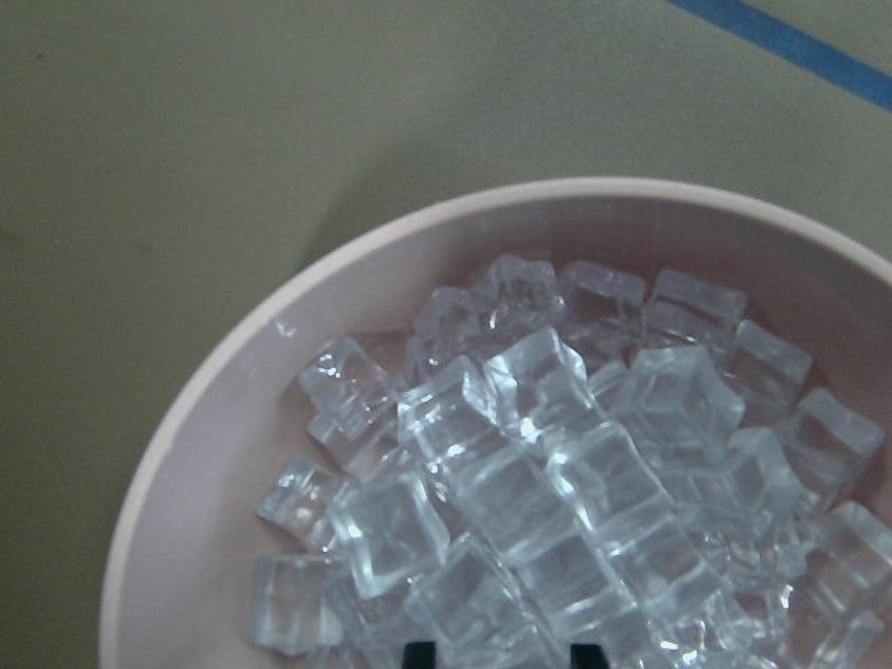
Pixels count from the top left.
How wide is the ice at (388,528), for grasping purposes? 2.5 centimeters
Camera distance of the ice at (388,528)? 16.3 centimeters
